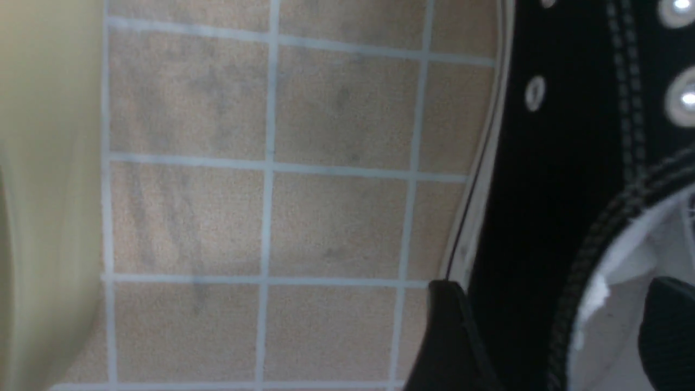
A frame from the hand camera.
**quick q: pixel x=211, y=267 under 0.08 metres from the cam? True or false?**
false

**Tell me how far into the scene pixel x=276, y=64 sits, measured from the camera. (Unit: m)**
0.157 metres from the camera.

**depth from camera for pixel x=449, y=74
(Unit: m)**
The depth is 0.167 metres.

**Find the distance between pixel x=385, y=196 and the camera. (Unit: m)**
I'd say 0.173 metres.

**What's the z-distance of pixel x=249, y=166 from the camera (m)?**
Roughly 0.163 metres.

**closest to cam between pixel x=80, y=55 and pixel x=165, y=206?**
Pixel x=80, y=55 sits closer.

